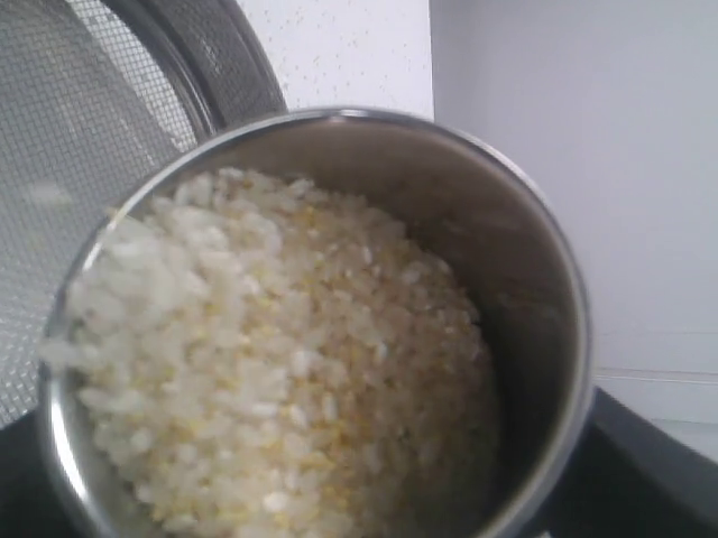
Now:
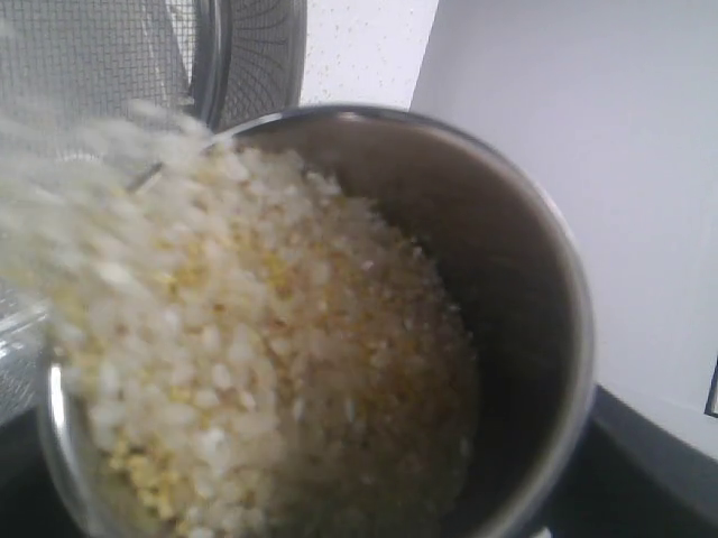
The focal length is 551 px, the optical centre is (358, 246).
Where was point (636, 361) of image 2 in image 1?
out of view
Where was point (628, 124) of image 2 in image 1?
[669, 63]
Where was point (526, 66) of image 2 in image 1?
[543, 44]
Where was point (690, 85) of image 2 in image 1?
out of view
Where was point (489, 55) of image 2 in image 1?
[503, 48]
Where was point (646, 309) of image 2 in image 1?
out of view
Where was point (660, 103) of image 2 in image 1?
[694, 30]
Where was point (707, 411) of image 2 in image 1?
out of view
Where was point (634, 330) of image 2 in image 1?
out of view
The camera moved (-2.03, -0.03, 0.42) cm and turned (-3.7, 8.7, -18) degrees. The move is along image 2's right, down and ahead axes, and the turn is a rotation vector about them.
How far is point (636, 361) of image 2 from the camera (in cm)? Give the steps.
Same point in image 1: out of view, so can't triangulate
Estimated depth ≈ 82.1 cm
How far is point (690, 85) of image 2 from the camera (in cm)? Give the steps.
Same point in image 1: out of view, so can't triangulate
Estimated depth ≈ 85.0 cm
